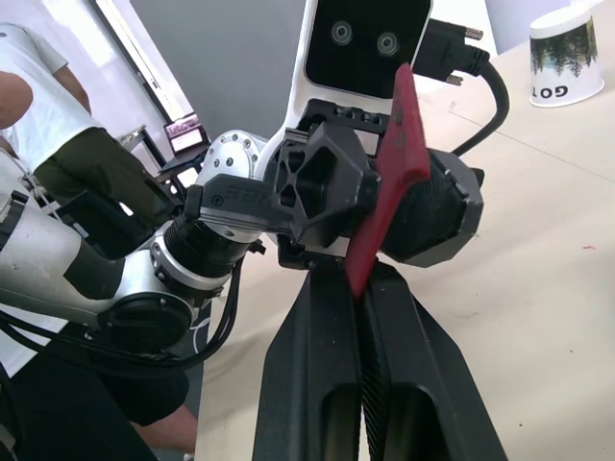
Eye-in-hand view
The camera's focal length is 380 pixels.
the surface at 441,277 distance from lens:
0.313 metres
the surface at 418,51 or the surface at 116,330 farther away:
the surface at 116,330
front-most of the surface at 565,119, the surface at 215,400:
the surface at 215,400
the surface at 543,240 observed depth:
0.297 metres
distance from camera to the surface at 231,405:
0.302 metres
